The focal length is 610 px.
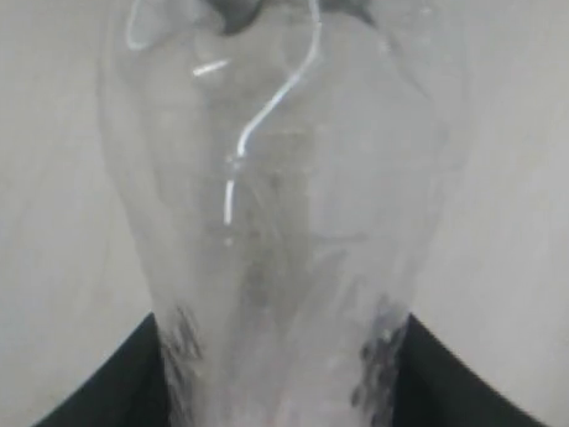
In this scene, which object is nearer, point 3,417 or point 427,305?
point 3,417

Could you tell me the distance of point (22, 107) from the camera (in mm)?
131

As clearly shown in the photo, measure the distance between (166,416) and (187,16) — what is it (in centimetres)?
8.2

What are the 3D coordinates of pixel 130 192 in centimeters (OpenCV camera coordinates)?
(-3.4, -0.5, 13.5)

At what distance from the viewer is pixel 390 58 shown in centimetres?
14.9

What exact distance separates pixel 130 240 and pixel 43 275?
20mm

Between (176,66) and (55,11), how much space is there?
0.092 ft

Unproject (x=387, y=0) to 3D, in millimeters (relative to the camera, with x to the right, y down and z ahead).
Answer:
(25, -51, 146)

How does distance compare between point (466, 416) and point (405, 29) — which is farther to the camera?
point (405, 29)

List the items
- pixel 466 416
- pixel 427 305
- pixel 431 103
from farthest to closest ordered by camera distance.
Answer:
pixel 427 305
pixel 431 103
pixel 466 416

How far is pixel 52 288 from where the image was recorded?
0.461ft

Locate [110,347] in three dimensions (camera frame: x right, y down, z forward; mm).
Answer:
(-42, 32, 148)

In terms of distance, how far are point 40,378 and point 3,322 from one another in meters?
0.016

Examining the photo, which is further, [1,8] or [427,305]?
[427,305]

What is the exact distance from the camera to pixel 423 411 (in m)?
0.087

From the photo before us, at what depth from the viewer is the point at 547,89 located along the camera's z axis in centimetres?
18.1

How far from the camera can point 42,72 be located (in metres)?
0.131

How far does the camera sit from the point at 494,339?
19.1 cm

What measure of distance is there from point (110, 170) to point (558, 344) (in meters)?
0.151

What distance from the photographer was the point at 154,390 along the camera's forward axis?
0.093 metres

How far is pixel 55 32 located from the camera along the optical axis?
0.426ft

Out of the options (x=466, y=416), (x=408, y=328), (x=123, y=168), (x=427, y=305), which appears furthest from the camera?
(x=427, y=305)
